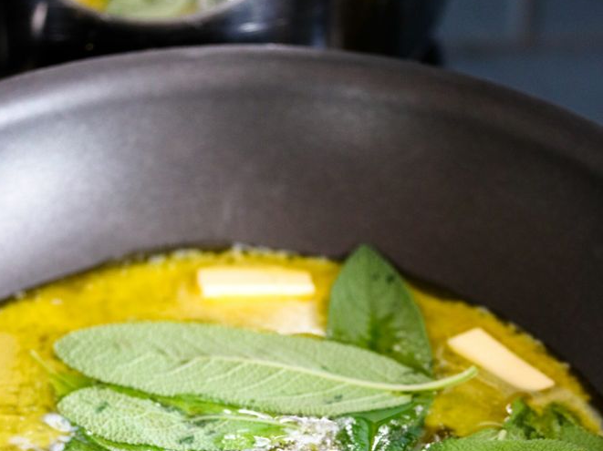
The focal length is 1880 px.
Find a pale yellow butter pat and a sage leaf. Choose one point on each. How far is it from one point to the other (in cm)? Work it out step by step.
Pale yellow butter pat: pixel (254, 282), depth: about 41.2 cm
Sage leaf: pixel (243, 367), depth: about 38.0 cm
Gap across the image: about 2.1 cm
Depth gap = 41.2 - 38.0 = 3.2 cm
Straight-line distance = sqrt(gap across the image^2 + depth gap^2) = sqrt(2.1^2 + 3.2^2) = 3.8 cm
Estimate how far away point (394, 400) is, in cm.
37.6
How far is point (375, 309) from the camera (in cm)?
40.0
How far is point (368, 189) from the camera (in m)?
0.415
